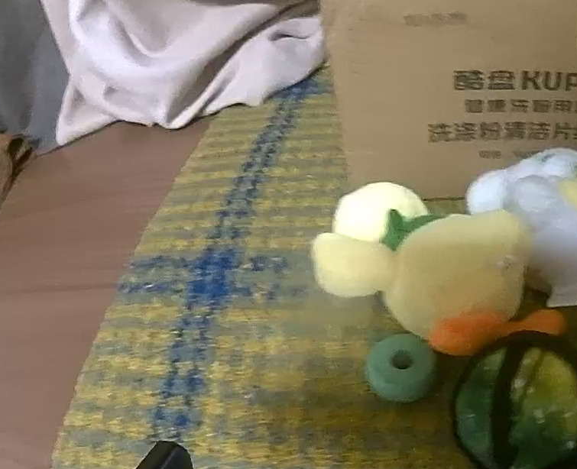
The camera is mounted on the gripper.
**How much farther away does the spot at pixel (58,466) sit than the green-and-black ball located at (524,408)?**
9.3 centimeters

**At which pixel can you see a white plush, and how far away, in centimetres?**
(574,219), 19.2 centimeters

